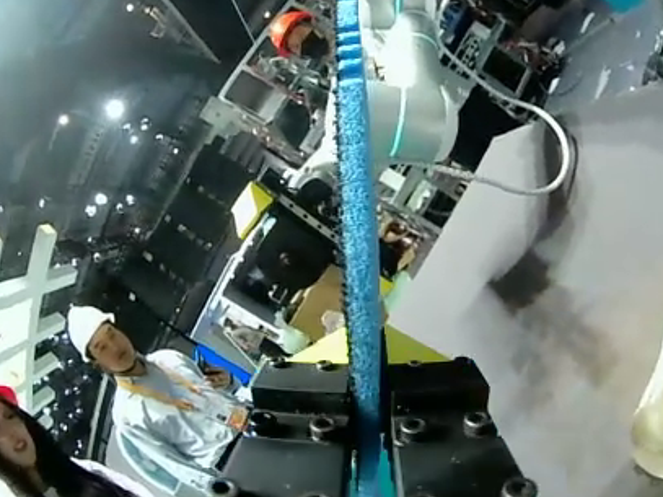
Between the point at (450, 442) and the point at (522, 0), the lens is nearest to the point at (450, 442).
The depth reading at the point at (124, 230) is 20.2 feet.
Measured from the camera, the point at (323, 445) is 0.2 feet away.
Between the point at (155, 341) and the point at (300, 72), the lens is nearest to the point at (300, 72).
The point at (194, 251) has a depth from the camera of 20.5 feet.
